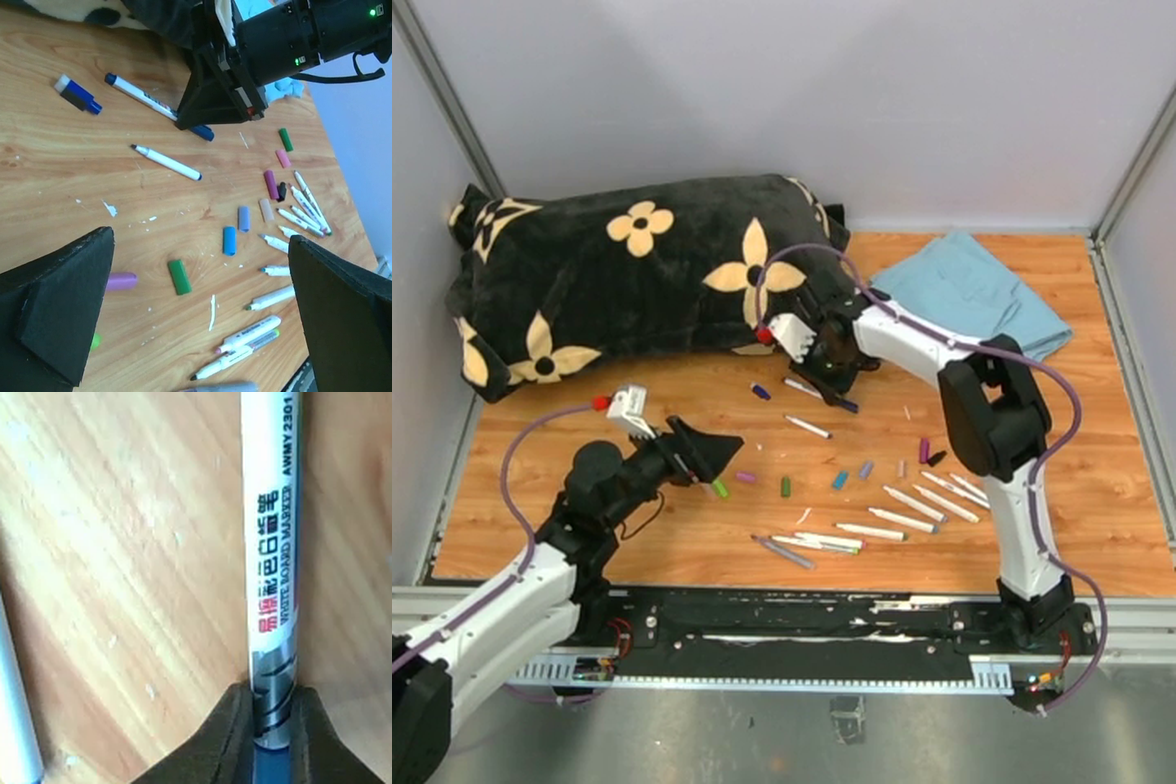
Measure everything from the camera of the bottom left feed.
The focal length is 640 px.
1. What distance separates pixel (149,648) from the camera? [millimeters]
About 149 mm.
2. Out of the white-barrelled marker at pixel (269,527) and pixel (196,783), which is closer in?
Pixel (196,783).
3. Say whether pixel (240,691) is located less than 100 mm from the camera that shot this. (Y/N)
N.
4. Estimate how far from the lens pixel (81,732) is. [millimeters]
About 164 mm.
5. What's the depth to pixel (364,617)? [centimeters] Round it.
About 14 cm.
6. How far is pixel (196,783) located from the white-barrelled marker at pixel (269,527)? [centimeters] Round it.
About 5 cm.
